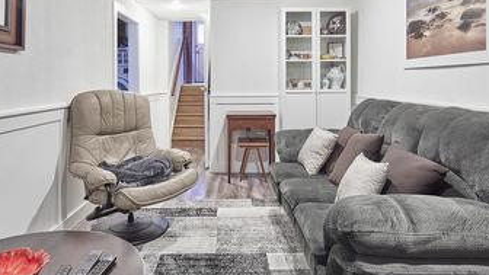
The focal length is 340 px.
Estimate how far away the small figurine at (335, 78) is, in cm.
433.2
